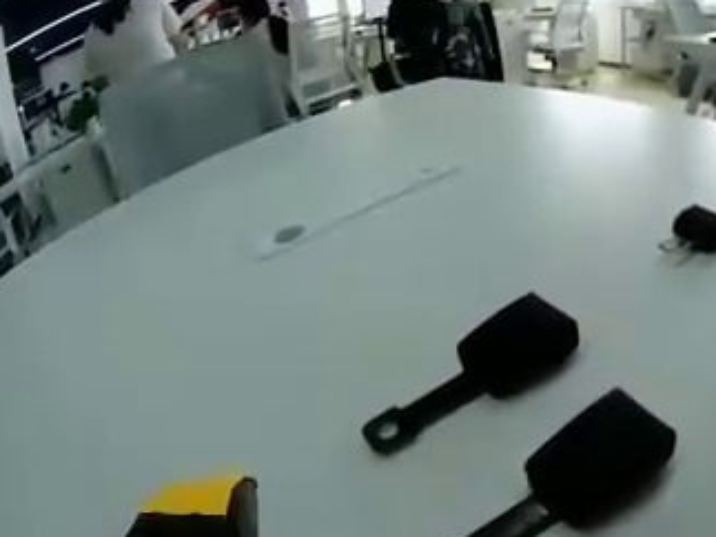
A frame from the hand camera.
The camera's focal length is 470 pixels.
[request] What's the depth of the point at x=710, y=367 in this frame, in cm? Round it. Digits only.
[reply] 24
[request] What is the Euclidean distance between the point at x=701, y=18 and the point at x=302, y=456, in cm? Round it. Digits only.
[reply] 267
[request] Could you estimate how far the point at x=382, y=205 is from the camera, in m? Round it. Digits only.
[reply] 0.58
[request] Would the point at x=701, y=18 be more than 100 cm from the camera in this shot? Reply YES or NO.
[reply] YES
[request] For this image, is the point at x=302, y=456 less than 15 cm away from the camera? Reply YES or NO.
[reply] NO
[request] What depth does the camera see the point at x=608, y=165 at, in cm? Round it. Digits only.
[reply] 53
